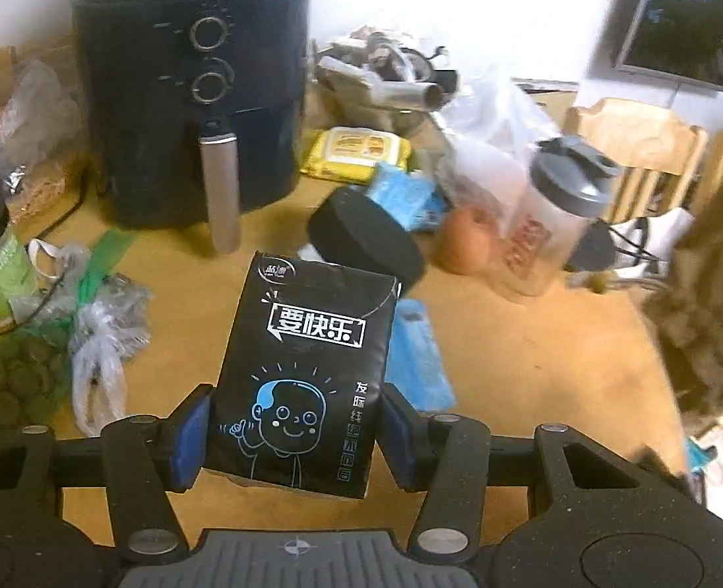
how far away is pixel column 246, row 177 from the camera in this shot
50.2 cm
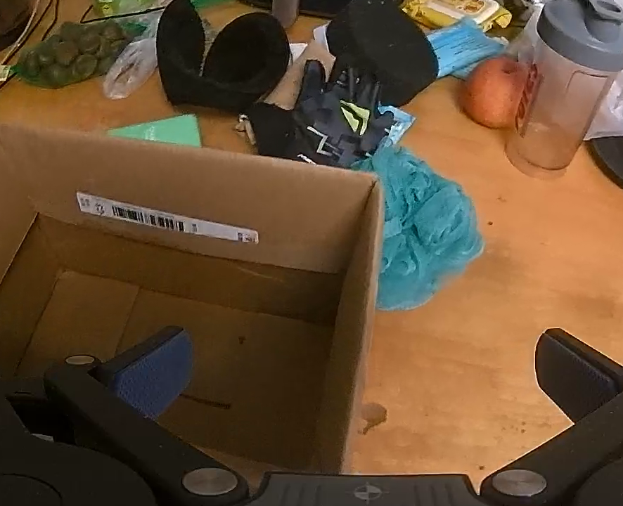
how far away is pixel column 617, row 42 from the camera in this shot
35.2 cm
